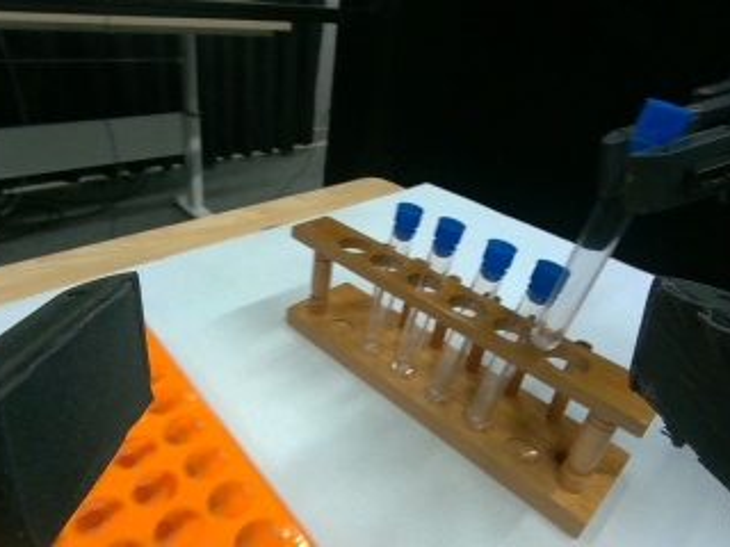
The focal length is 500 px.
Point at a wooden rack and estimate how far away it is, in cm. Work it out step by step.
Position in the image: (553, 456)
Opposite edges: (295, 226), (622, 470)
Size in the image = sqrt((622 - 295)**2 + (470 - 226)**2) = 408 px
Actual size ~ 25.2 cm
Distance from the camera = focal length * actual size / size in the image = 500 * 25.2 / 408 = 30.9 cm
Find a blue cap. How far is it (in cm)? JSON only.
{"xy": [548, 276], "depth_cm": 24.7}
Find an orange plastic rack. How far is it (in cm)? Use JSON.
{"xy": [183, 493], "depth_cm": 20.6}
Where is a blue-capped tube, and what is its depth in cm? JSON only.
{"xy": [498, 256], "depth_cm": 26.3}
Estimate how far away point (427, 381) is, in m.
0.330
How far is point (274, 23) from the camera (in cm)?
140.4
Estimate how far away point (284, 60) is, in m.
2.537
